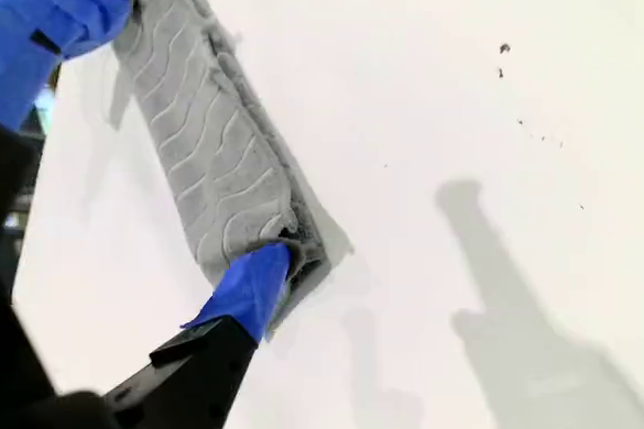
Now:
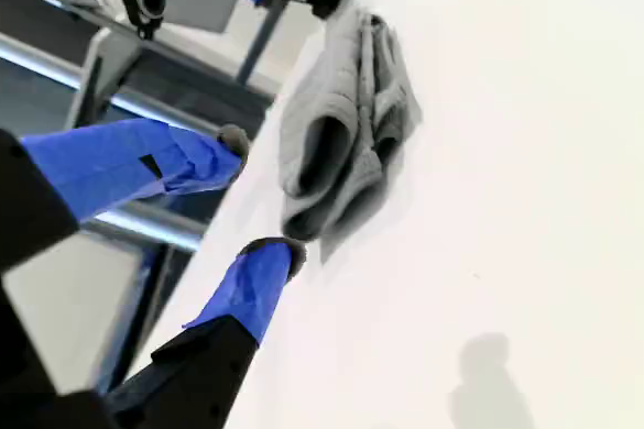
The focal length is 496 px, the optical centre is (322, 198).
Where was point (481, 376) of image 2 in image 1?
[429, 241]
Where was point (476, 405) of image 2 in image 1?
[430, 261]
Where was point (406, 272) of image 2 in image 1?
[340, 181]
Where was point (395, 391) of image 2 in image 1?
[360, 272]
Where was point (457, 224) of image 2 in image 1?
[376, 133]
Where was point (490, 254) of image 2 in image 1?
[412, 151]
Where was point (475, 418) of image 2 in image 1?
[432, 270]
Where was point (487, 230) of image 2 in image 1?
[404, 133]
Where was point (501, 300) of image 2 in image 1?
[430, 184]
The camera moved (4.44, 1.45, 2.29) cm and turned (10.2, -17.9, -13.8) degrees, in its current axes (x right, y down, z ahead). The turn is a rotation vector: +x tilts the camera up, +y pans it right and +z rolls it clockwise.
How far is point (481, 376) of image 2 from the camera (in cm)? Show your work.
In image 1: (429, 241)
Lens distortion: small
With the camera's turn undone = (429, 241) rotated by (-10.2, 17.9, 13.8) degrees = (588, 393)
Shift in x = 588 - 481 = 107 px
Pixels from centre = 588 - 322 = 266 px
Depth = (focal length * move right - pixels from centre * move ahead) / shift = (496 * 4.44 - 266 * 2.29) / 107 = (2202.24 - 609.14) / 107 = 1593.1 / 107 = 14.9 cm
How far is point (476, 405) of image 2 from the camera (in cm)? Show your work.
In image 1: (430, 261)
Lens distortion: small
With the camera's turn undone = (430, 261) rotated by (-10.2, 17.9, 13.8) degrees = (585, 418)
Shift in x = 585 - 476 = 109 px
Pixels from centre = 585 - 322 = 263 px
Depth = (focal length * move right - pixels from centre * move ahead) / shift = (496 * 4.44 - 263 * 2.29) / 109 = (2202.24 - 602.27) / 109 = 1599.97 / 109 = 14.7 cm
